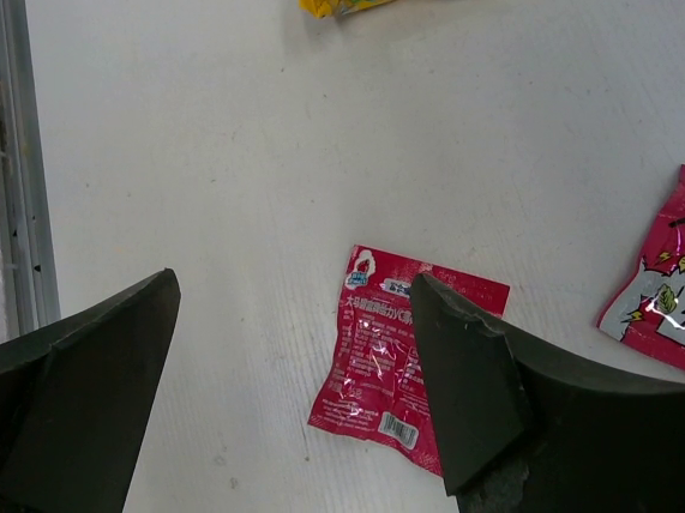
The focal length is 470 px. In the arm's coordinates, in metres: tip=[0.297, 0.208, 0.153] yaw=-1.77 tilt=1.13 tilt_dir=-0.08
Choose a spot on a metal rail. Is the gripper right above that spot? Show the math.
Metal rail: pixel (7, 142)
Spot straight below the gripper: (354, 311)
Gap right in the picture ≈ -0.287 m
Gap up in the picture ≈ 0.137 m
Picture right, in the arm's axes = (cos(yaw), sin(yaw)) = (cos(-1.77), sin(-1.77)) = (-0.198, -0.980)
Picture up, in the arm's axes = (-sin(yaw), cos(yaw)) = (0.980, -0.198)
Move = gap right × picture right + gap up × picture up = -0.287 × (-0.198, -0.980) + 0.137 × (0.980, -0.198) = (0.191, 0.254) m
Goal = tip + move = (0.297, 0.208) + (0.191, 0.254) = (0.488, 0.462) m
Length of the move = √(0.191² + 0.254²) = 0.318 m
Lined up (within 0.02 m)? 0.318 ≥ 0.02, so no
